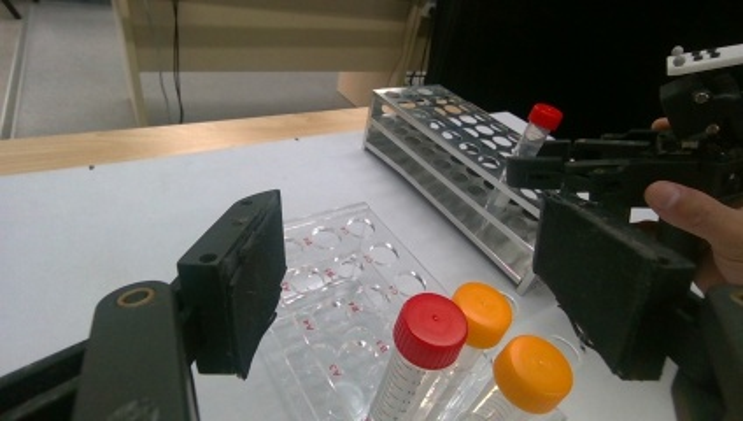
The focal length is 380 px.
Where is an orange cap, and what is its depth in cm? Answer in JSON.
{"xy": [484, 304], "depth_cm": 12.7}
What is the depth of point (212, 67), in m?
1.46
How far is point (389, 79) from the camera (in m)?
1.86
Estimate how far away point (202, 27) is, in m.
1.36
